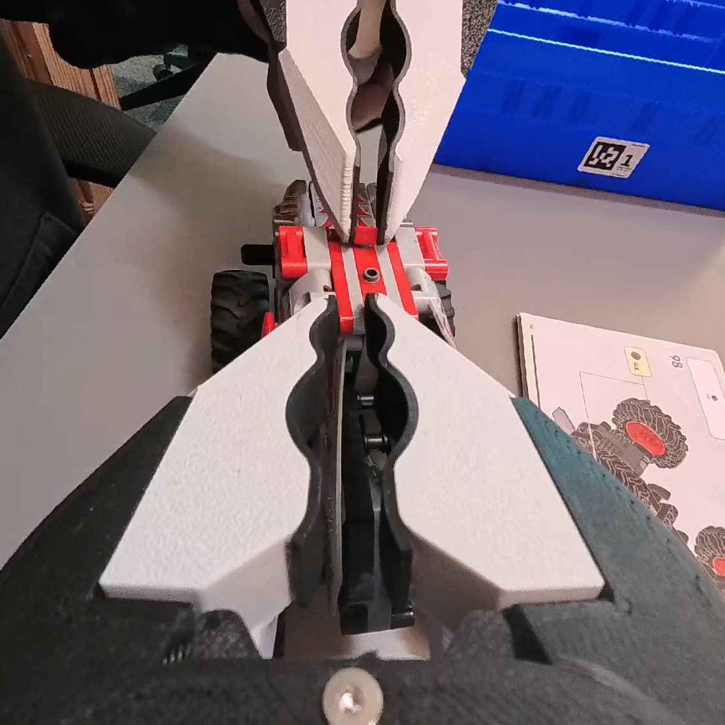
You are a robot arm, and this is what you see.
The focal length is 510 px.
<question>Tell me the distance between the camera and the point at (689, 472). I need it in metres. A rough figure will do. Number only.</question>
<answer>0.27</answer>
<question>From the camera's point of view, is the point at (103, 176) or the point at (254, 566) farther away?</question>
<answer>point at (103, 176)</answer>
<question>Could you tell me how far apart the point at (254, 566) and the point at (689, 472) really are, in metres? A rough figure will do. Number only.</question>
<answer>0.27</answer>
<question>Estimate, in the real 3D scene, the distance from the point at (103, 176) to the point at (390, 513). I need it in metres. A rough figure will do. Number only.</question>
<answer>0.43</answer>
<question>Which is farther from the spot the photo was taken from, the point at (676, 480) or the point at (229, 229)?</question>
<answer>point at (229, 229)</answer>
